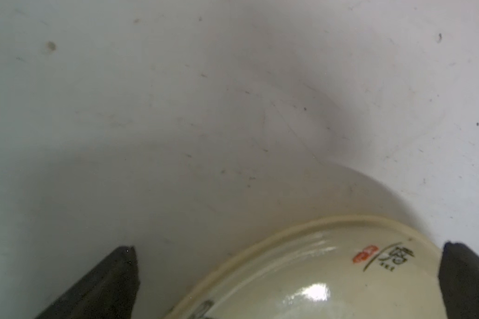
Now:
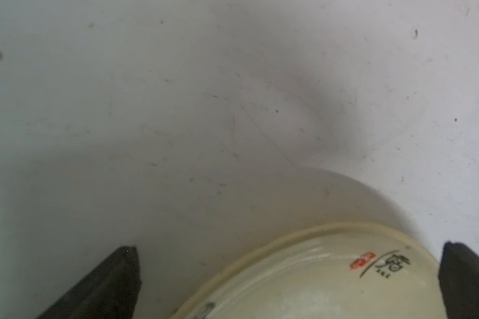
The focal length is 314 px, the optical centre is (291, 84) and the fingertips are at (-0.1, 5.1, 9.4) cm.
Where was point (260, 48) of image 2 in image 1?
[291, 48]
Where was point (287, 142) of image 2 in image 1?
[314, 139]
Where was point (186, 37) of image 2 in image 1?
[222, 34]
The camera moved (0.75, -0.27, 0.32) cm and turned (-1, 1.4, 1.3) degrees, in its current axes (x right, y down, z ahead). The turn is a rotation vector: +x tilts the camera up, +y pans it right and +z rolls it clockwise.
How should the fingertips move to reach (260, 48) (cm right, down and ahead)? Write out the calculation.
In image 1: (291, 48)
Lens distortion: small
Without the rotation = (291, 48) rotated by (1, -1.4, -1.3) degrees = (282, 43)
Disparity in x = 282 - 260 = 22 px
Pixels from centre = 282 - 291 = -9 px
Depth = (focal length · move right - pixels from centre · move ahead) / disparity = (314 · 0.75 - (-9) · 0.32) / 22 = (235.5 - (-2.88)) / 22 = 238.38 / 22 = 10.8 cm
Right of the camera = (x - centre x) · depth / focal length = (260 - 291) · 10.8 / 314 = -1.1 cm
Down from the camera = (y - centre y) · depth / focal length = (48 - 84) · 10.8 / 314 = -1.2 cm
From the fingertips = (right, down, depth) - fingertips = (-1.1, -1.2, 10.8) - (-0.1, 5.1, 9.4) = (-1.0, -6.3, 1.4) cm
Between the fingers? no
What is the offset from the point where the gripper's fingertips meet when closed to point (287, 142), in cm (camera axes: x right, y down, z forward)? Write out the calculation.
In image 1: (314, 139)
Lens distortion: small
Without the rotation = (314, 139) rotated by (1, -1.4, -1.3) degrees = (307, 133)
Disparity in x = 307 - 287 = 20 px
Pixels from centre = 307 - 291 = 16 px
Depth = (focal length · move right - pixels from centre · move ahead) / disparity = (314 · 0.75 - 16 · 0.32) / 20 = (235.5 - 5.12) / 20 = 230.38 / 20 = 11.5 cm
Right of the camera ≈ -0.2 cm
Down from the camera ≈ 2.0 cm
From the fingertips = (right, down, depth) - fingertips = (-0.2, 2.0, 11.5) - (-0.1, 5.1, 9.4) = (-0.1, -3.1, 2.1) cm
Between the fingers? no
